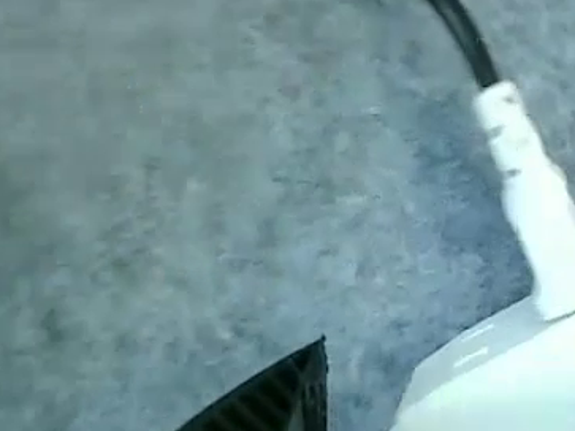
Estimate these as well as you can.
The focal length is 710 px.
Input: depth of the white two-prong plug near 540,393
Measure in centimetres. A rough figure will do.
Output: Approximately 11 cm.
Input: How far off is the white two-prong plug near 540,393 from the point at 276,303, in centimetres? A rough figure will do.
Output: About 6 cm apart.
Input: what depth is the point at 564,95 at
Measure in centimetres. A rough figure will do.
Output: Roughly 13 cm from the viewpoint.
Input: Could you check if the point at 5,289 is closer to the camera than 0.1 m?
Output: nope
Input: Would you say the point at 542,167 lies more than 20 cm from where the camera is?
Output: nope
